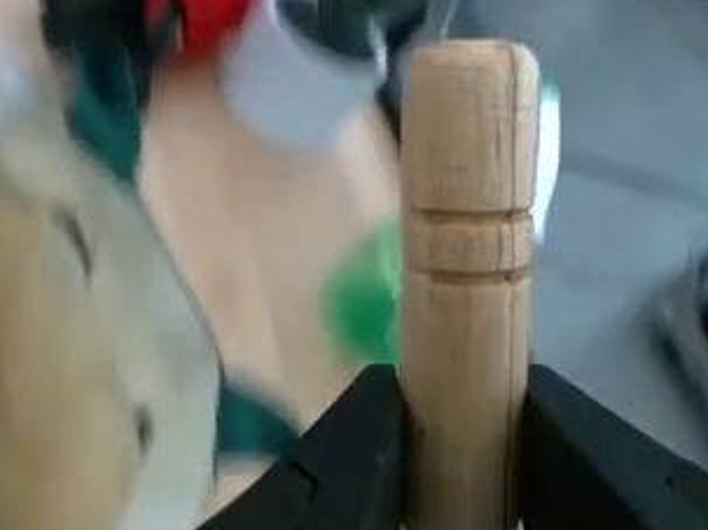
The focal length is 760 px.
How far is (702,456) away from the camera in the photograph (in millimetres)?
2161

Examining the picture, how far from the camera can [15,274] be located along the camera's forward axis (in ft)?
0.902

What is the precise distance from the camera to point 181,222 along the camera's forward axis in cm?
42.7

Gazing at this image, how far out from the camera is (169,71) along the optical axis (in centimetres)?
50.2

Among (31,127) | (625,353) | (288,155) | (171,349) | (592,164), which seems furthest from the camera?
(592,164)

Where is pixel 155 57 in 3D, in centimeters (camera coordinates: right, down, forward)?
(-12.3, -12.9, 47.6)

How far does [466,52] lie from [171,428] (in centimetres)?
15.1

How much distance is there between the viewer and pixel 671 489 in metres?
0.068

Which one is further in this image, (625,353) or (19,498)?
(625,353)

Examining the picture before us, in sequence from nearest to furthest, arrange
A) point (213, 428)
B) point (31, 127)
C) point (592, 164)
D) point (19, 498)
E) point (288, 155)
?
point (213, 428)
point (31, 127)
point (19, 498)
point (288, 155)
point (592, 164)

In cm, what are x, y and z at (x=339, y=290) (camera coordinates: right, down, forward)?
(-0.8, 1.5, 44.2)

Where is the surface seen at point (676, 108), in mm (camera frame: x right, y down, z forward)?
(1732, -839, 4002)

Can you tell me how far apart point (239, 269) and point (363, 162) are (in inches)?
6.70

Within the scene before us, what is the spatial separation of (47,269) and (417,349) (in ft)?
0.676

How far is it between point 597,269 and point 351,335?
7.254ft

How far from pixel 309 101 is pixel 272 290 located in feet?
0.446

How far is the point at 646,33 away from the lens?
14.927 feet

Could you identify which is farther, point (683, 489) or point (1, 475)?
point (1, 475)

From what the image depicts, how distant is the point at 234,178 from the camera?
1.555 feet

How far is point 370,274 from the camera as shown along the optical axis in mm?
429

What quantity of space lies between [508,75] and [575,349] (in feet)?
7.089

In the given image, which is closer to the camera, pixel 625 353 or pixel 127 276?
pixel 127 276

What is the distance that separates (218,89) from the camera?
1.702ft
